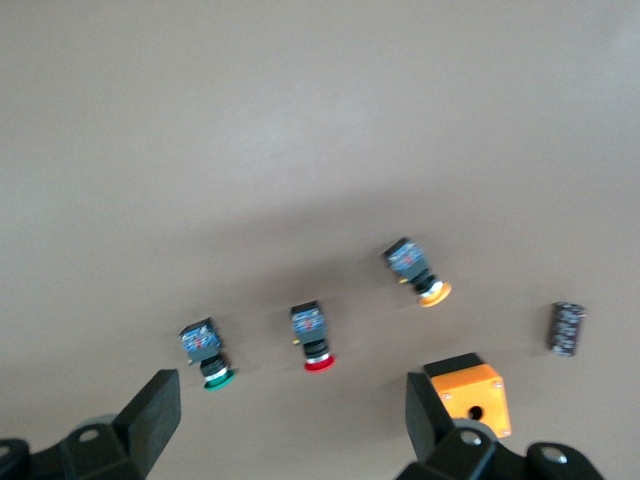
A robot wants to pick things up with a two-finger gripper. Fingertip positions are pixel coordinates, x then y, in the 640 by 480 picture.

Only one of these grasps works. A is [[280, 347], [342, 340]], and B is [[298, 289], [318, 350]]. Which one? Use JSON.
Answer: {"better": "A", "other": "finger_hits_object"}

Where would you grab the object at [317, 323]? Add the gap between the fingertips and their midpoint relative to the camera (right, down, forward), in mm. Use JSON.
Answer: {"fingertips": [[296, 354], [331, 308]], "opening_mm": 73, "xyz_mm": [-11, 110, 472]}

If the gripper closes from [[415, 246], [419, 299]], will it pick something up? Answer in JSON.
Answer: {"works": false, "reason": "too_narrow"}

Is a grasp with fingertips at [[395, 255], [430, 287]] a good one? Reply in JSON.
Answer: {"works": false, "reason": "too_narrow"}

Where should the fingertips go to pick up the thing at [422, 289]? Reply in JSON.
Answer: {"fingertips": [[394, 287], [432, 255]]}

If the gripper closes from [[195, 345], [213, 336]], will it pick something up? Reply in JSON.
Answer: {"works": false, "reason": "too_narrow"}

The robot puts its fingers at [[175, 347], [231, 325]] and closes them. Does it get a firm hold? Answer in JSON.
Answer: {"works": true}

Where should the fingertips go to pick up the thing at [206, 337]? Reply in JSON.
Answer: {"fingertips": [[172, 354], [235, 326]]}

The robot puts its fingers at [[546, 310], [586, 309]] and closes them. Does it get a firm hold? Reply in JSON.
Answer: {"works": true}

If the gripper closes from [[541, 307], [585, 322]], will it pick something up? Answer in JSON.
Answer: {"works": true}

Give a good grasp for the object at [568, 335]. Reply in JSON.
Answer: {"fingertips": [[550, 354], [572, 296]]}

